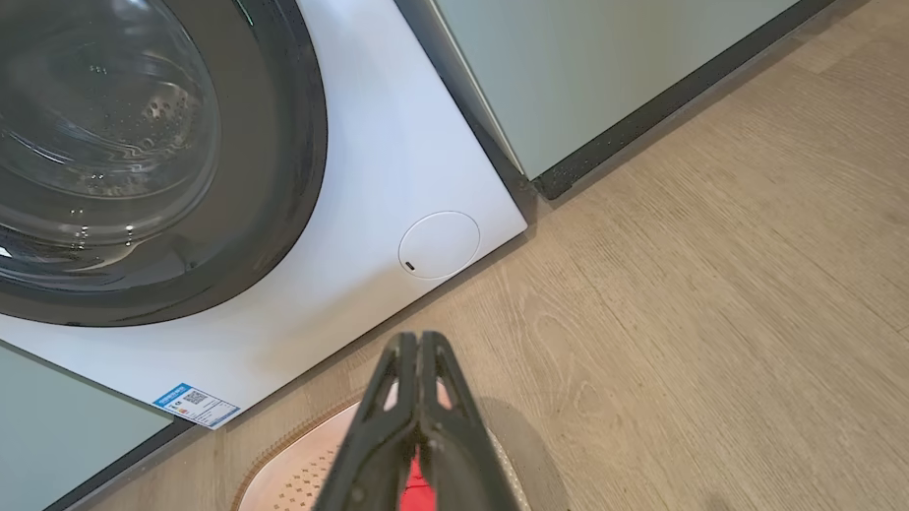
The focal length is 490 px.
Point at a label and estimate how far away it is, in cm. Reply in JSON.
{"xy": [185, 402], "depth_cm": 73.6}
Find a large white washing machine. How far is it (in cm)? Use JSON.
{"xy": [133, 146], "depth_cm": 48.7}
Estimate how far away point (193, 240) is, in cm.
53.7
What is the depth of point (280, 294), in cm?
63.7
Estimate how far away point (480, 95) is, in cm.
54.4
